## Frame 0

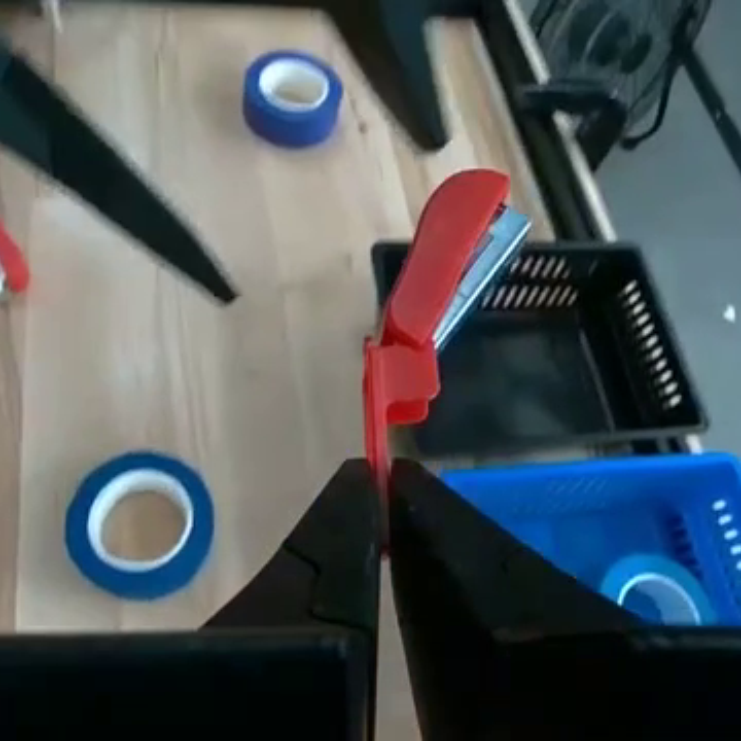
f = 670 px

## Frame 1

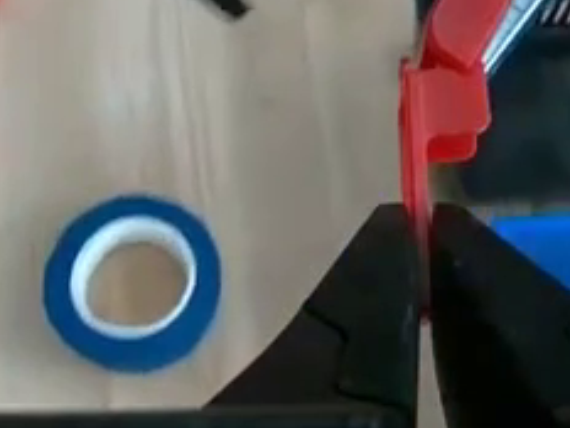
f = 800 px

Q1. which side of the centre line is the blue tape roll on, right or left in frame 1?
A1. left

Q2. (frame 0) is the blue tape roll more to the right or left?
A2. left

